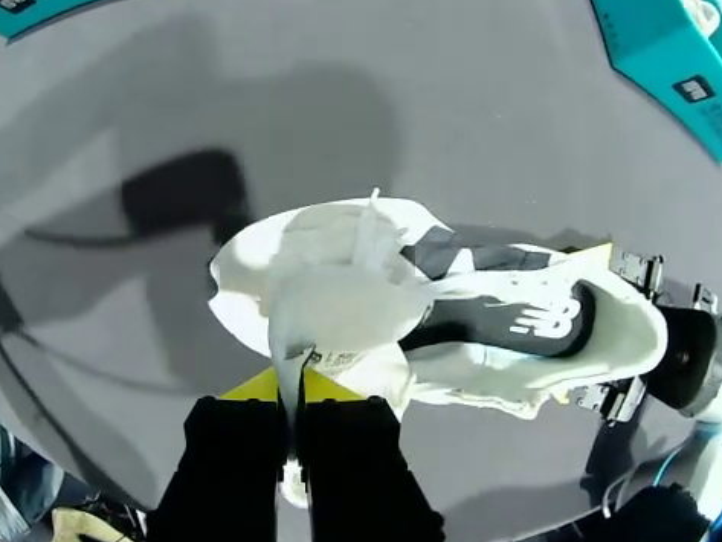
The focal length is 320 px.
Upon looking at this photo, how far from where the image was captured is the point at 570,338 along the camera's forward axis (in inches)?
8.02

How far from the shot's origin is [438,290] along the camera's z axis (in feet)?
0.571

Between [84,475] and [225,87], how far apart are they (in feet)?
1.635

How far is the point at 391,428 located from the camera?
80 millimetres

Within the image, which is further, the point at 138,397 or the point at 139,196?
the point at 138,397

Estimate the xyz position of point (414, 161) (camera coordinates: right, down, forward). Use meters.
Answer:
(0.040, -0.077, 0.220)

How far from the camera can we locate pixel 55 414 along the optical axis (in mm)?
228

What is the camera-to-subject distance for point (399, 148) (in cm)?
21.8

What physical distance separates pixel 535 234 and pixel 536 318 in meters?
0.074

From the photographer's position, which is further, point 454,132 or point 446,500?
point 446,500

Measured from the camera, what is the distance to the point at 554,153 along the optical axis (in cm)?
22.7

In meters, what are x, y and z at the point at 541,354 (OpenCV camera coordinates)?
(0.133, 0.061, 0.204)

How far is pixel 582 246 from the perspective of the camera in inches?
9.51

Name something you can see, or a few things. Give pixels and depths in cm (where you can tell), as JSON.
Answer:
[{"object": "sneaker", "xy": [516, 329], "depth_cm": 19.3}, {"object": "white tongue", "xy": [341, 286]}]

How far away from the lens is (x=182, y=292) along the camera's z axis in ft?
0.724

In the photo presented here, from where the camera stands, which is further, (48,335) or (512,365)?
(48,335)

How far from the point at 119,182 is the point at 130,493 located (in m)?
0.369

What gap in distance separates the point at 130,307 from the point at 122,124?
0.520 feet
